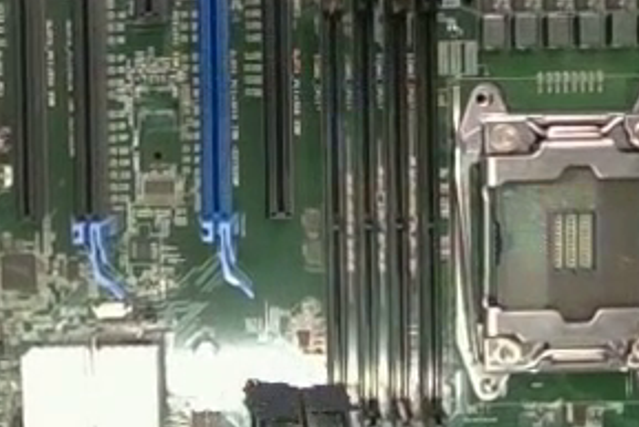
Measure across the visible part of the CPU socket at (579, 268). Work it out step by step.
True size ≈ 8.4 cm
Opposite edges: (576, 113), (582, 370)
Size in pixels = √((582 − 576)² + (370 − 113)²) = 257 px
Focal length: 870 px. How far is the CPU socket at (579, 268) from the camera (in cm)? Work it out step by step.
Depth = focal length × true size ÷ size in pixels = 870 × 8.4 ÷ 257 = 28.4 cm
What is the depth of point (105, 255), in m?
0.279
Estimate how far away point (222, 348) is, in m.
0.288
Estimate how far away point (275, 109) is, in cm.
28.7
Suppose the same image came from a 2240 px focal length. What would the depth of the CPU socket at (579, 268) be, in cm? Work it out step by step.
Depth = focal length × true size ÷ size in pixels = 2240 × 8.4 ÷ 257 = 73.2 cm
